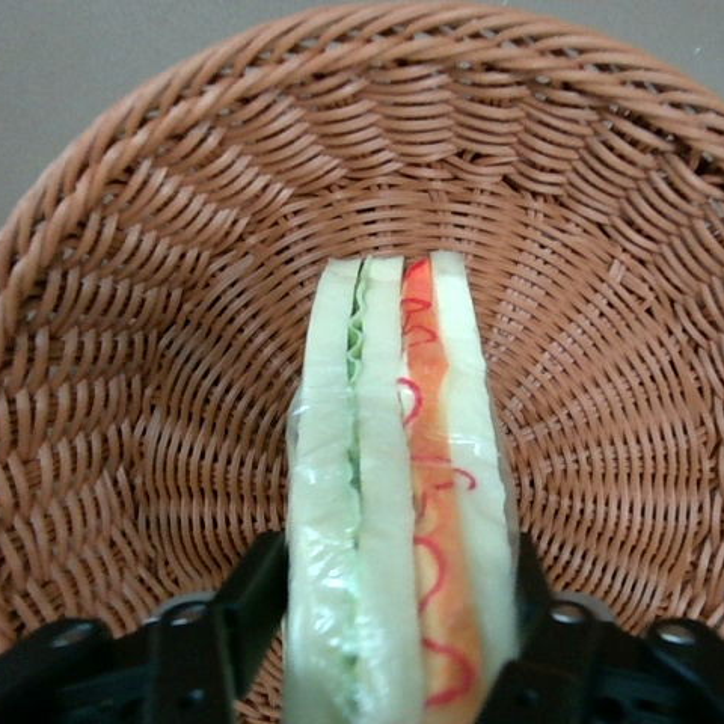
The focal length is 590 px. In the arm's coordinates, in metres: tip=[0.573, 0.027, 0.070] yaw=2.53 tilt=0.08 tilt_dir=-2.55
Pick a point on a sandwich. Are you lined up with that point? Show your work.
Sandwich: at (397, 500)
Where the gripper would land: (399, 557)
Offset right in the image ≈ 0.001 m
Offset up in the image ≈ 0.024 m
Image right, in the arm's axes = (cos(yaw), sin(yaw)) = (cos(2.53), sin(2.53)) = (-0.819, 0.574)
Image up, in the arm's axes = (-sin(yaw), cos(yaw)) = (-0.574, -0.819)
Move = offset right × image right + offset up × image up = 0.001 × (-0.819, 0.574) + 0.024 × (-0.574, -0.819) = (-0.015, -0.019) m
Goal = tip + move = (0.573, 0.027) + (-0.015, -0.019) = (0.558, 0.008) m
Distance to move = √((-0.015)² + (-0.019)²) = 0.024 m
Lined up (within 0.02 m)? 0.024 ≥ 0.02, so no
